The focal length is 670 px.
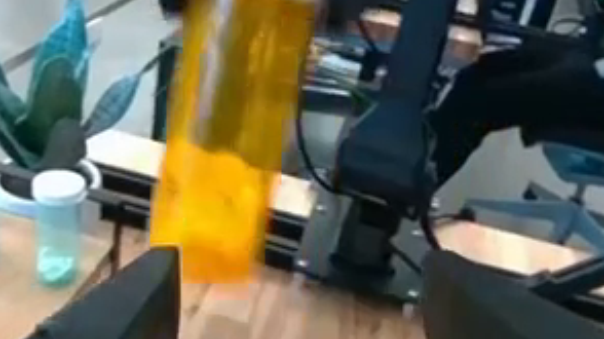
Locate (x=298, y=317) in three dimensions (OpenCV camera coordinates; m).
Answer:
(-0.004, 0.134, 0.606)

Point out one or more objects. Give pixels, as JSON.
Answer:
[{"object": "yellow-orange medicine bottle", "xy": [222, 118]}]

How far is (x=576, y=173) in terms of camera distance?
199.2 cm

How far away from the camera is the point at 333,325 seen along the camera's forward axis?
60.6cm

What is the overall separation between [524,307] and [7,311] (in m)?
0.317

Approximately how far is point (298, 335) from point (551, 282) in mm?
236

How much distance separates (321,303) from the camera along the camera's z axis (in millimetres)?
630

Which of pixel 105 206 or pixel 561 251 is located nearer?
pixel 105 206

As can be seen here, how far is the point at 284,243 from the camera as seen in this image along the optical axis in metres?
0.674

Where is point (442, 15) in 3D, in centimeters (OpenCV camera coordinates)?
(11.5, -12.7, 55.8)

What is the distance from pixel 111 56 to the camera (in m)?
3.120

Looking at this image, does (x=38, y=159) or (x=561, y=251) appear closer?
(x=38, y=159)

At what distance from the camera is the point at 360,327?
611 millimetres

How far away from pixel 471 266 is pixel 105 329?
0.053m

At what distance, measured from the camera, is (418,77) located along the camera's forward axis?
0.578 m

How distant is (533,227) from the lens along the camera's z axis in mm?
2183
